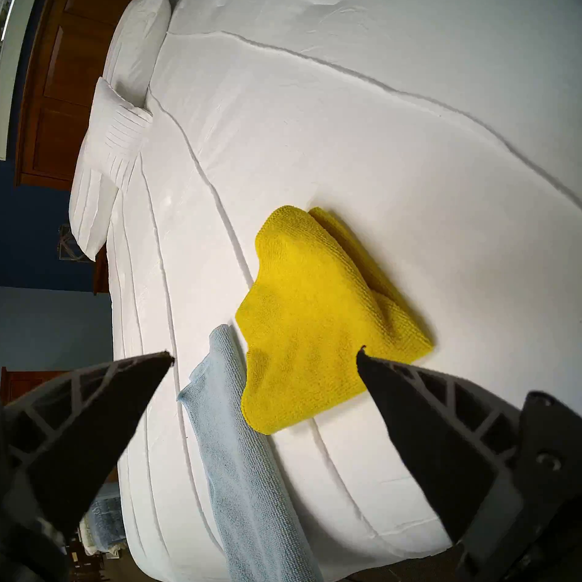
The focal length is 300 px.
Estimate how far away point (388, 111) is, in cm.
20.0
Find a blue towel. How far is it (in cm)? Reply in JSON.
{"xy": [263, 539], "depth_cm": 22.1}
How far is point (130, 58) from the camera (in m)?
0.983
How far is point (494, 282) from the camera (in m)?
0.136
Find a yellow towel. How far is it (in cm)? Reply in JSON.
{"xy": [320, 301], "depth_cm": 20.2}
